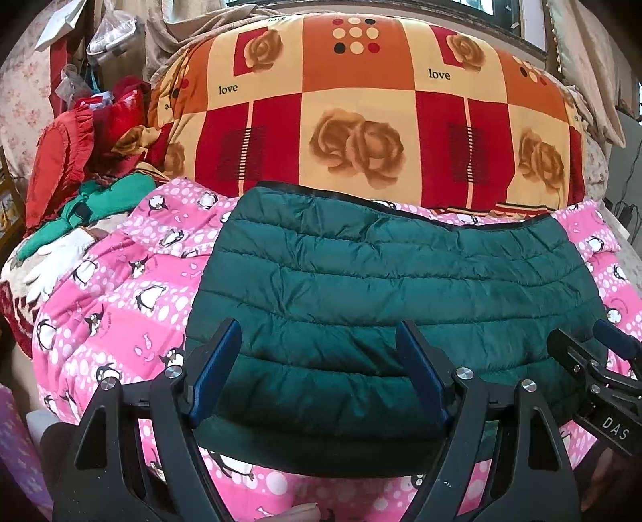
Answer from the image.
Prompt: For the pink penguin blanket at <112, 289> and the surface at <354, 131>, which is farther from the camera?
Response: surface at <354, 131>

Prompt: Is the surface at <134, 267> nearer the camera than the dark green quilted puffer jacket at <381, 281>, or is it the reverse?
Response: dark green quilted puffer jacket at <381, 281>

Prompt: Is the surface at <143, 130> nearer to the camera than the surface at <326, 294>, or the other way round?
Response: surface at <326, 294>

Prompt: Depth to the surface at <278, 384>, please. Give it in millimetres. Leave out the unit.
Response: 140

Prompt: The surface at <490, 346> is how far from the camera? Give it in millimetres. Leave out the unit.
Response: 143

